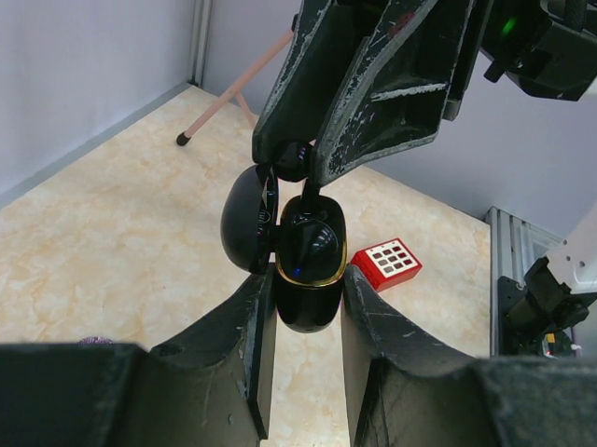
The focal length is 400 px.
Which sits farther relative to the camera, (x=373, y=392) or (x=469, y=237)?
(x=469, y=237)

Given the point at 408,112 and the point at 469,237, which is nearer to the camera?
the point at 408,112

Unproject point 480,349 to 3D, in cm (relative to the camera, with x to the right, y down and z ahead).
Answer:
(27.5, 19.1, 60.0)

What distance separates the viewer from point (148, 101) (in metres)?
0.811

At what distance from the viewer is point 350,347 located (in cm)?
10.3

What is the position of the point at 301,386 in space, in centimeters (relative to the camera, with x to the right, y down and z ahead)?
(0.4, 19.7, 48.5)

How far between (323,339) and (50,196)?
0.432 m

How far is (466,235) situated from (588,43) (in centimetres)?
59.6

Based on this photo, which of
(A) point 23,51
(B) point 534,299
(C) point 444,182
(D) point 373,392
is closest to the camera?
(D) point 373,392

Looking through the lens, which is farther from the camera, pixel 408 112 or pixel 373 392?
pixel 408 112

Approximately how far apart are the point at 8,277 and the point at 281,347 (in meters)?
0.336

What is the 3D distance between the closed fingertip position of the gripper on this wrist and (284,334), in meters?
0.400

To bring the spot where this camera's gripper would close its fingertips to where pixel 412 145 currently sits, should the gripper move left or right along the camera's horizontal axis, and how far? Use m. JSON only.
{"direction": "right", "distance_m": 0.047}

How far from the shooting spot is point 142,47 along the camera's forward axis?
730mm

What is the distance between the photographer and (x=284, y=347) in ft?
1.687

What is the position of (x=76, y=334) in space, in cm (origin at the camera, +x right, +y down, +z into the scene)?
(-24.9, 12.5, 45.6)

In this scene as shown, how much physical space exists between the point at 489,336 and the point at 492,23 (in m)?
0.516

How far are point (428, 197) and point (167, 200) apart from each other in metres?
0.519

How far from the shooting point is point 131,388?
36mm

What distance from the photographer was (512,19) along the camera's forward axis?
238 millimetres

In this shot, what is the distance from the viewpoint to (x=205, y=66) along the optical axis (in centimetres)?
91.1

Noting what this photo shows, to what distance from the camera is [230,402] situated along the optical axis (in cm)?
6.1

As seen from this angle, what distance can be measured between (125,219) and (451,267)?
54.3 centimetres

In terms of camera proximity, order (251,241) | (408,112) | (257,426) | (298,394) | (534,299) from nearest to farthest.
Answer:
(257,426)
(251,241)
(408,112)
(298,394)
(534,299)

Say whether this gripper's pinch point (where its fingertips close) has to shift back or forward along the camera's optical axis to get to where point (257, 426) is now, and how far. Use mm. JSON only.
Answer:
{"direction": "back", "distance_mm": 55}

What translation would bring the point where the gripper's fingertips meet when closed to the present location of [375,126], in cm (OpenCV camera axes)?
(2.7, -5.7, 0.6)

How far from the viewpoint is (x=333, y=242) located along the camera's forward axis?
0.124 metres
